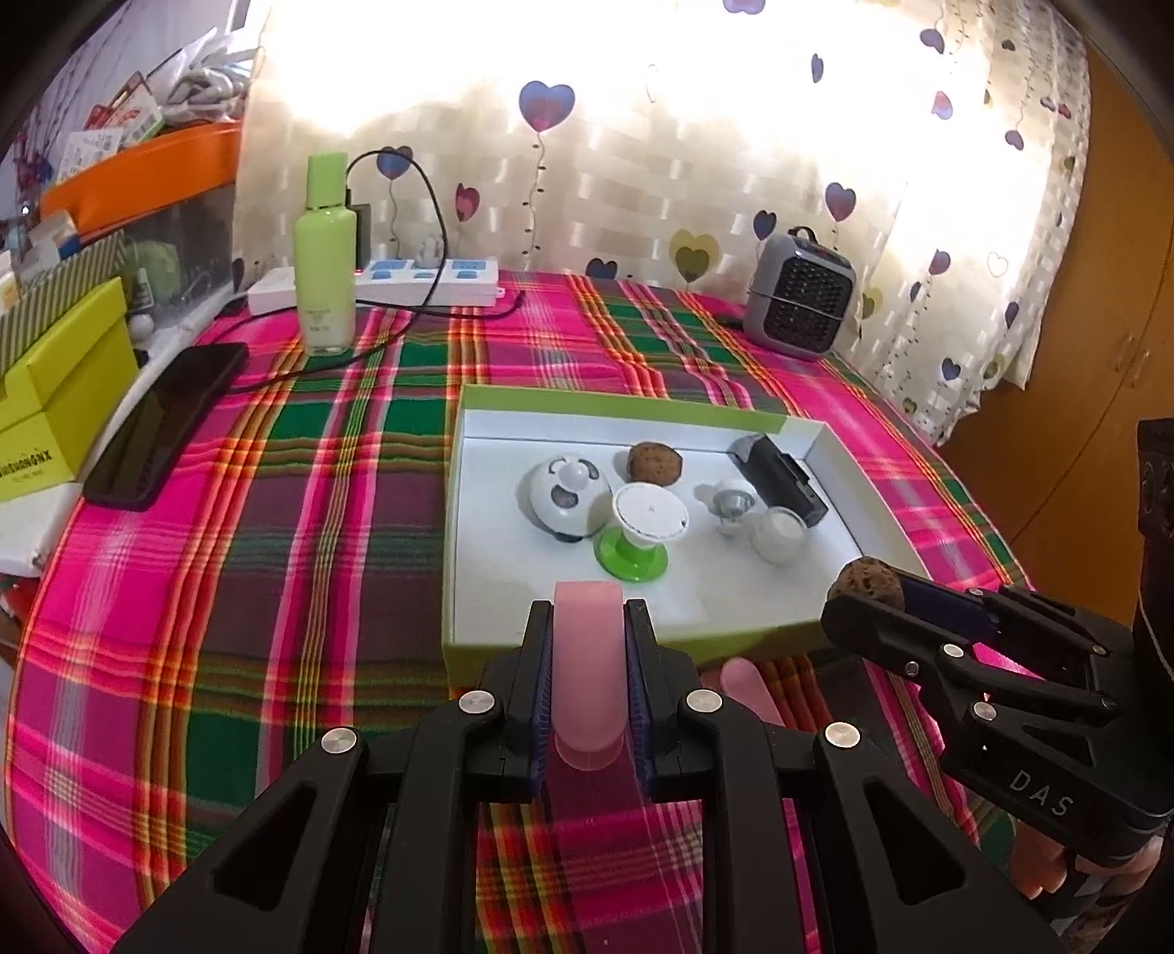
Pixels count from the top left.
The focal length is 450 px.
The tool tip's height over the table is 47 mm.
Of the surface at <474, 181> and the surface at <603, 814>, the surface at <474, 181> is higher.
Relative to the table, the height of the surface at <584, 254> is 22 mm.
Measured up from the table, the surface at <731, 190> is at 150 mm.
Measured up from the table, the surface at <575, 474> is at 25 mm.
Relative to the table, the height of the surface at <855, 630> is 65 mm.
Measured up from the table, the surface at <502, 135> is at 162 mm.
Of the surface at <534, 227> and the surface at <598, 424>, the surface at <598, 424> is lower.
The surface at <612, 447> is 0 mm above the table.
